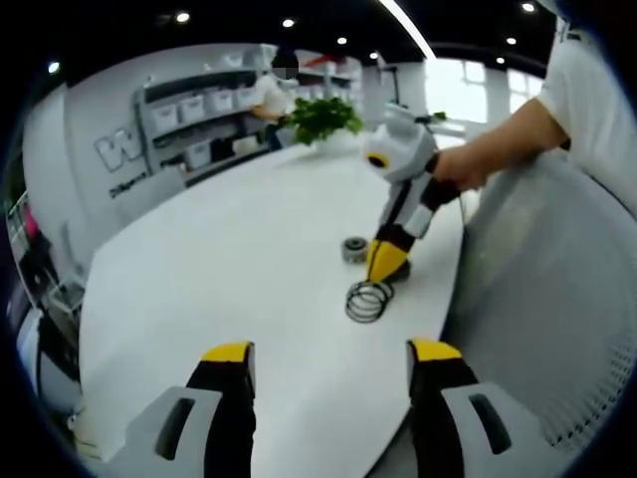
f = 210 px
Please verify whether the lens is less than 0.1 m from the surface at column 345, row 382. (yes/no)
No
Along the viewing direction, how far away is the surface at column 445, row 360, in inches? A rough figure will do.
Approximately 3 in
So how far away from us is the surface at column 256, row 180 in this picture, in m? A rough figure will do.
Approximately 0.75 m
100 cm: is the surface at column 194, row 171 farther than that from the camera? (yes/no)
Yes
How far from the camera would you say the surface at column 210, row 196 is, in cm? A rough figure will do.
Approximately 70 cm
